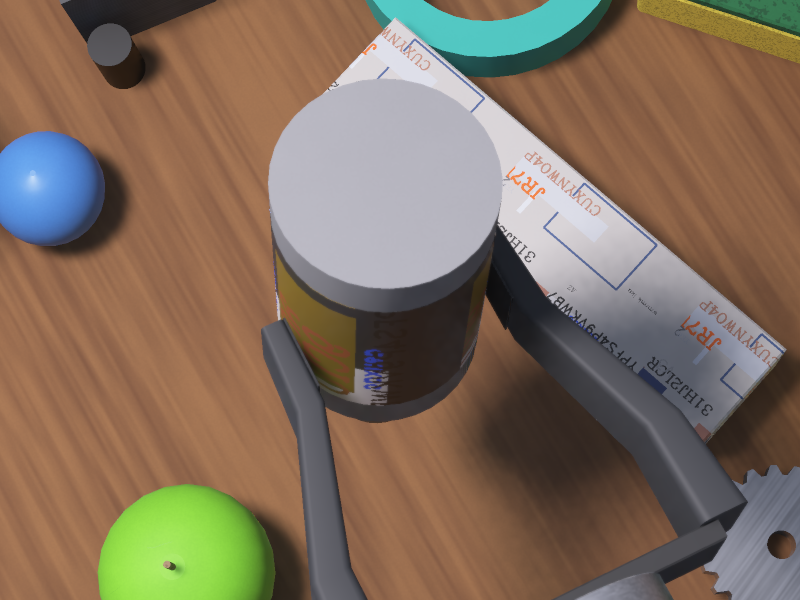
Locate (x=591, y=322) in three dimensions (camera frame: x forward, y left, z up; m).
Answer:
(0.689, -0.068, -0.008)

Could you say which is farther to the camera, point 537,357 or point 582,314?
point 582,314

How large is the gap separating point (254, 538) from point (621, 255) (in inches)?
6.43

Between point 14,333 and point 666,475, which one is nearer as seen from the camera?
point 666,475

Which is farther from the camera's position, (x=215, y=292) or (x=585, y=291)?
(x=215, y=292)

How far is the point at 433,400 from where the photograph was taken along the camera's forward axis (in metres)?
0.57

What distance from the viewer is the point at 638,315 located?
68.9 centimetres

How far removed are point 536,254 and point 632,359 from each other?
51 mm

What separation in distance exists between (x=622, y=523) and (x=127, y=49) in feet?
0.83

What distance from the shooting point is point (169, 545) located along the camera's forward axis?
66.0cm

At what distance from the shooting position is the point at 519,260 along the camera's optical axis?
21.70 inches

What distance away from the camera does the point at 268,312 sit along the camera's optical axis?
0.73 metres

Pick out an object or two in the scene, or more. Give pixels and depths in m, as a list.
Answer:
- cap (116, 56): 0.729 m
- bottle (384, 242): 0.488 m

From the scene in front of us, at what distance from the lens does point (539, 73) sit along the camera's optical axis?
74.6cm

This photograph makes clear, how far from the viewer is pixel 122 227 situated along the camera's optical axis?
744mm

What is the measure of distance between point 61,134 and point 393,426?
163mm

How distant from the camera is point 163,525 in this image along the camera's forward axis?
66.4cm

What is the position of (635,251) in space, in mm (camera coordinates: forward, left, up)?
(694, -84, 17)
